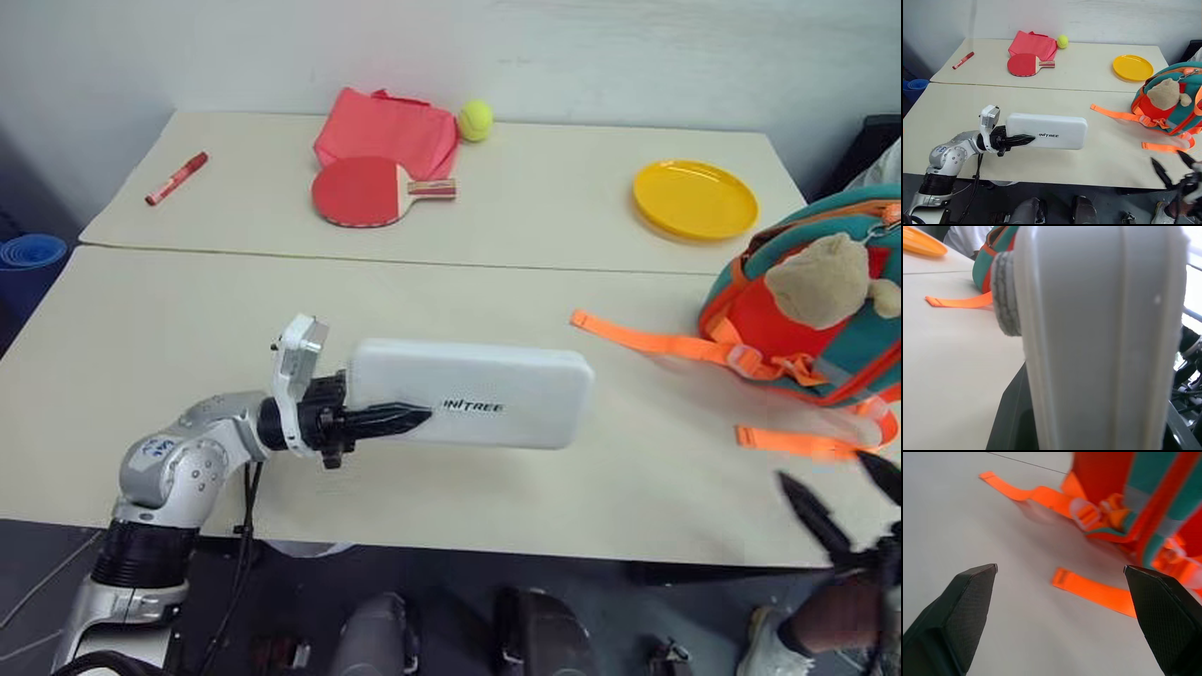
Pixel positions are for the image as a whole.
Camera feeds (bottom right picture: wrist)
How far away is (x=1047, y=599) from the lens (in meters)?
0.179

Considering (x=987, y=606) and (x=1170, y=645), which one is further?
(x=987, y=606)

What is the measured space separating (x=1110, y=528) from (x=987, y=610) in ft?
0.527

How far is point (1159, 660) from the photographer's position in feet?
0.225

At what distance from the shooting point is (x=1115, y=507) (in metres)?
0.202

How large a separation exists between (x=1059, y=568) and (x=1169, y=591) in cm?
14.5

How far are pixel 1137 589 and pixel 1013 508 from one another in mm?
230

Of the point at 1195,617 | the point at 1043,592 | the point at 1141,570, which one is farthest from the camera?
the point at 1043,592

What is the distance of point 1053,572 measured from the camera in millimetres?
204

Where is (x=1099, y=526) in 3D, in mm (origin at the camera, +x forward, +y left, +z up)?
(224, -60, 46)

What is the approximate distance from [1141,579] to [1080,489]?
0.614ft

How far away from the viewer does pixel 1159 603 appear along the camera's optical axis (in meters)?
0.069

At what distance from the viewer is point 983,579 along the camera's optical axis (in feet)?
0.271

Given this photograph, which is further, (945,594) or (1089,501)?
(1089,501)

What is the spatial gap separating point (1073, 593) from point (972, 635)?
0.128 metres

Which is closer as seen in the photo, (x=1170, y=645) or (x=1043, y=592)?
(x=1170, y=645)

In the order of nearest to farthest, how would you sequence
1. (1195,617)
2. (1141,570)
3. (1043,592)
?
(1195,617)
(1141,570)
(1043,592)

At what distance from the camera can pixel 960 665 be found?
62mm

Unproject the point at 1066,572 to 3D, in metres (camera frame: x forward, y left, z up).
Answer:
(0.204, -0.018, -0.009)

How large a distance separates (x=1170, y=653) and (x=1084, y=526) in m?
0.183

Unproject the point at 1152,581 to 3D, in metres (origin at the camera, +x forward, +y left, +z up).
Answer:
(0.074, -0.041, -0.007)

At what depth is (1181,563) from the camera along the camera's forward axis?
177 millimetres

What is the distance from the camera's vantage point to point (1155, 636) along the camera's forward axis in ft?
0.233
